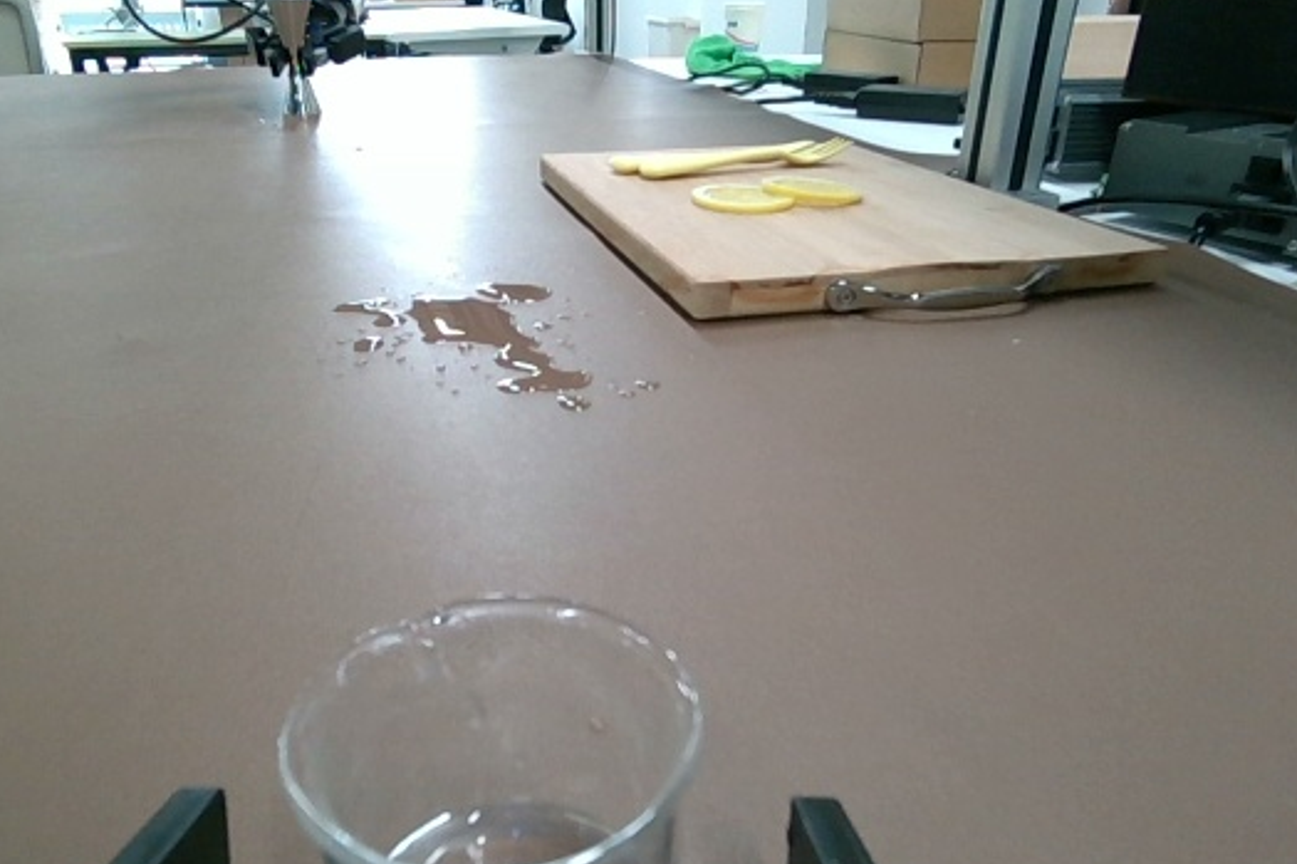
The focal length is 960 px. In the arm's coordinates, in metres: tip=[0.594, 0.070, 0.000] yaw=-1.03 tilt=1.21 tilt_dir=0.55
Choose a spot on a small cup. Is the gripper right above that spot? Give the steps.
Small cup: pixel (488, 763)
Going straight down, the gripper lands at: (519, 845)
Gap right in the picture ≈ -0.007 m
Gap up in the picture ≈ 0.019 m
Picture right, in the arm's axes = (cos(yaw), sin(yaw)) = (cos(-1.03), sin(-1.03)) = (0.515, -0.857)
Picture up, in the arm's axes = (-sin(yaw), cos(yaw)) = (0.857, 0.515)
Move = gap right × picture right + gap up × picture up = -0.007 × (0.515, -0.857) + 0.019 × (0.857, 0.515) = (0.013, 0.016) m
Target = tip + move = (0.594, 0.070) + (0.013, 0.016) = (0.607, 0.086) m
Length of the move = √(0.013² + 0.016²) = 0.021 m
Lined up (within 0.02 m)? 0.021 ≥ 0.02, so no
